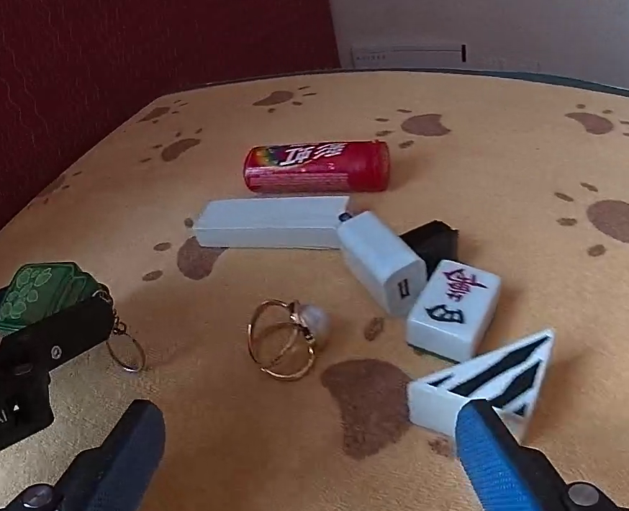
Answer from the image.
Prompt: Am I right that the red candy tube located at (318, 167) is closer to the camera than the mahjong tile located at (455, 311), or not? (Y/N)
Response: N

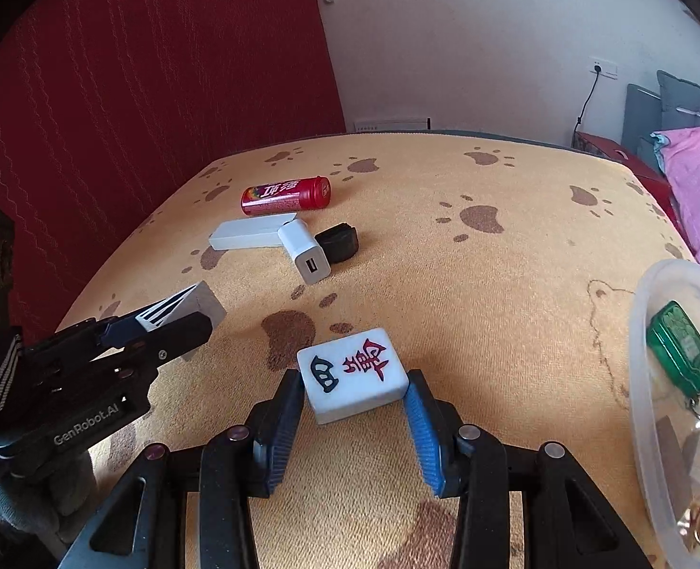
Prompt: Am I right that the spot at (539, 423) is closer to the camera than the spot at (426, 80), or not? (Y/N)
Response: Y

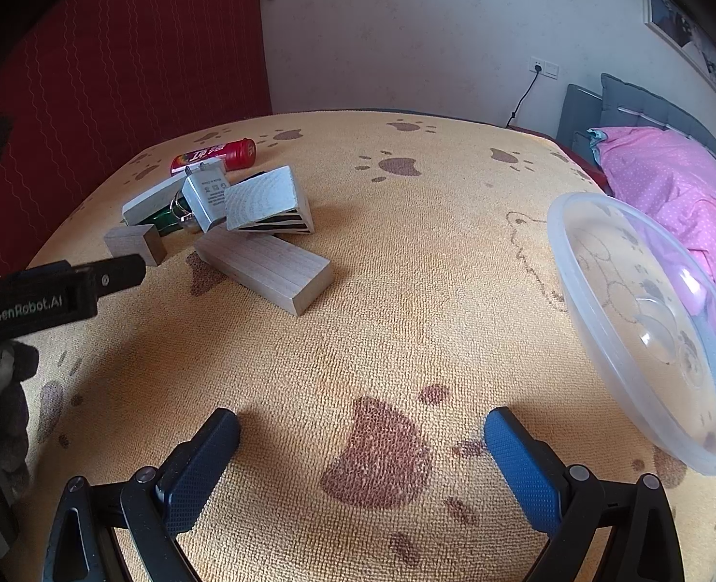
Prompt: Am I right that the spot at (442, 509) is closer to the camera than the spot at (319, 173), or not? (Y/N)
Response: Y

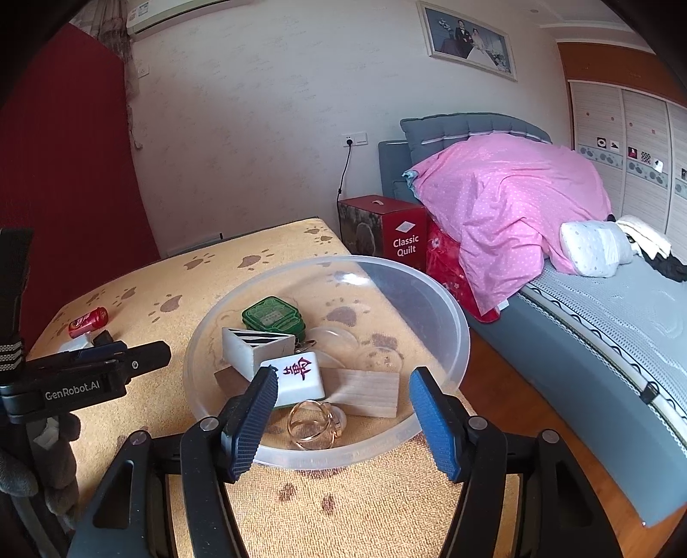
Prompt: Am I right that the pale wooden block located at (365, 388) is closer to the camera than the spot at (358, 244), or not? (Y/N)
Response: Y

